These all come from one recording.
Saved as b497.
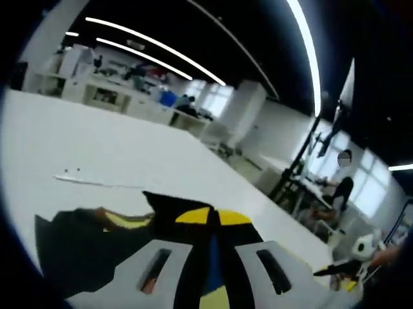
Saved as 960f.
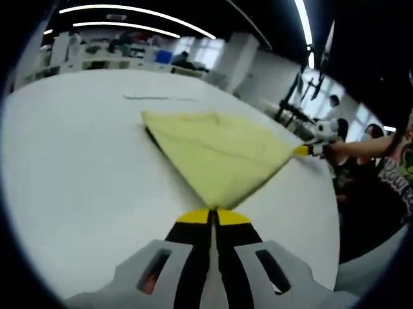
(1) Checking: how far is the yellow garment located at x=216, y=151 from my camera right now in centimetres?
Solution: 21cm
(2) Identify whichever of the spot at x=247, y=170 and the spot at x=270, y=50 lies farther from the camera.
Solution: the spot at x=270, y=50
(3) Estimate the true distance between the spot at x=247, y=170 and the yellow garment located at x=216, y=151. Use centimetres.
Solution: 6cm
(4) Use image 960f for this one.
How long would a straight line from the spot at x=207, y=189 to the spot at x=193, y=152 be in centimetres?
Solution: 6cm
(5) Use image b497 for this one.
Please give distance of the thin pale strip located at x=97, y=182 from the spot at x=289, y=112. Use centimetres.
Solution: 497cm
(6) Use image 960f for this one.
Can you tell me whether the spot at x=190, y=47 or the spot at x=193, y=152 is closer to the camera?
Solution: the spot at x=193, y=152
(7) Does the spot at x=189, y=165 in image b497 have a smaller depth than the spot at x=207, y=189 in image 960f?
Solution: no
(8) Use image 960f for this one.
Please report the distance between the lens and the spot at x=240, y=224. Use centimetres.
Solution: 8cm
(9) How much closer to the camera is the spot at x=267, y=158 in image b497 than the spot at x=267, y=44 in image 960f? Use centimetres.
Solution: 116cm
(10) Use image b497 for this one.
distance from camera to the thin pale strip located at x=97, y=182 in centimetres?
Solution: 20cm
